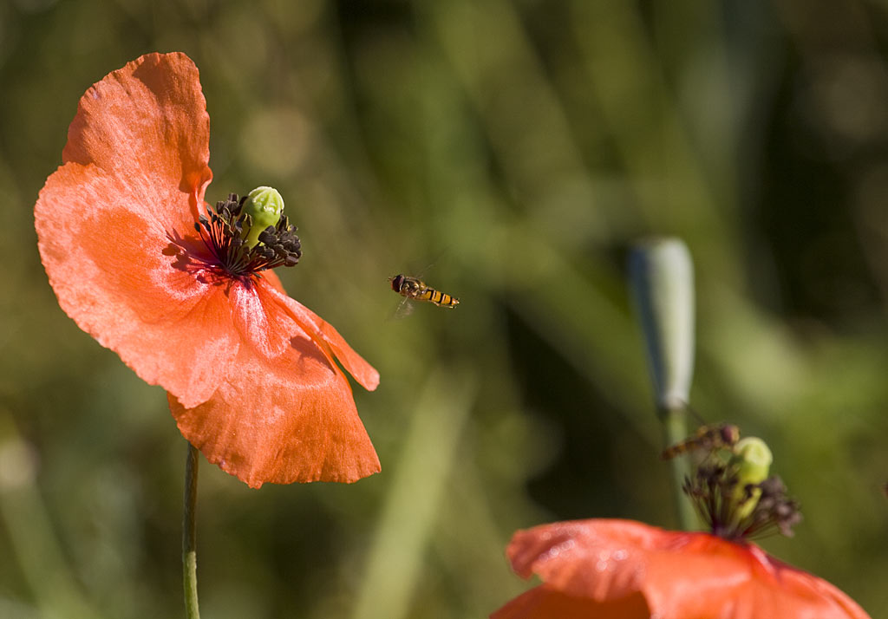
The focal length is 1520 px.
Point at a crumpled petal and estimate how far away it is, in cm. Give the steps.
Pixel: (675, 573)
Edges: (510, 544), (866, 615)
Size in the image = sqrt((866 - 510)**2 + (615 - 544)**2) = 363 px
Physical size ~ 4.9 cm
Depth = focal length * physical size / size in the image = 1520 * 4.9 / 363 = 20.5 cm
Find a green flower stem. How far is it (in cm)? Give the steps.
Pixel: (678, 464)
Edges: (671, 407), (687, 531)
Size in the image = sqrt((687 - 671)**2 + (531 - 407)**2) = 125 px
Physical size ~ 1.9 cm
Depth = focal length * physical size / size in the image = 1520 * 1.9 / 125 = 23.1 cm
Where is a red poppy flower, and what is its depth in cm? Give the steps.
Pixel: (191, 291)
Edges: (81, 100), (316, 479)
Size in the image = sqrt((316 - 81)**2 + (479 - 100)**2) = 446 px
Physical size ~ 6.2 cm
Depth = focal length * physical size / size in the image = 1520 * 6.2 / 446 = 21.1 cm
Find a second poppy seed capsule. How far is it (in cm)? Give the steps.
Pixel: (750, 472)
Edges: (745, 517), (754, 436)
Size in the image = sqrt((754 - 745)**2 + (517 - 436)**2) = 81 px
Physical size ~ 1.2 cm
Depth = focal length * physical size / size in the image = 1520 * 1.2 / 81 = 22.5 cm
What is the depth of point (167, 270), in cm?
22.0
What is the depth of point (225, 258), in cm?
23.4
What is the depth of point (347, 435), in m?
0.213
